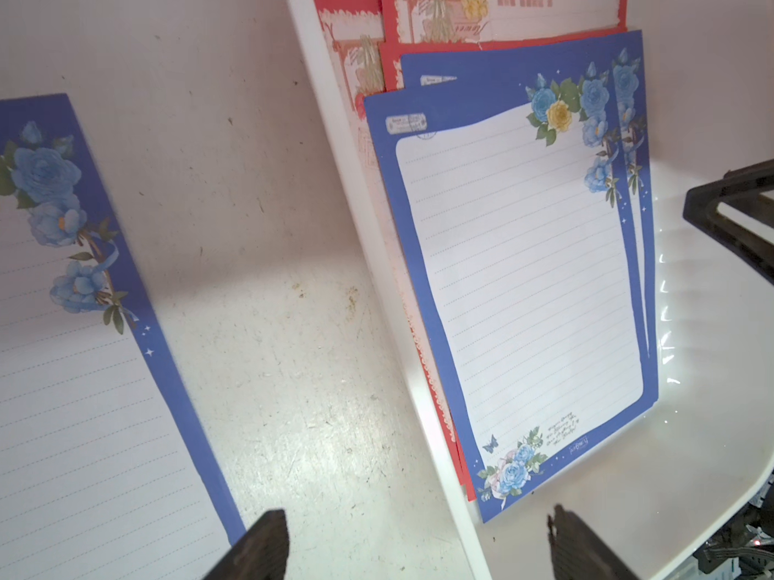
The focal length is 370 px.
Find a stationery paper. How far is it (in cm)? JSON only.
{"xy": [507, 191], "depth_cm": 22.4}
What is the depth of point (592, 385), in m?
0.270
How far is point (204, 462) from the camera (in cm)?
18.4
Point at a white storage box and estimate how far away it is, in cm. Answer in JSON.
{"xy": [664, 482], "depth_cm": 27.5}
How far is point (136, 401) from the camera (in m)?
0.171
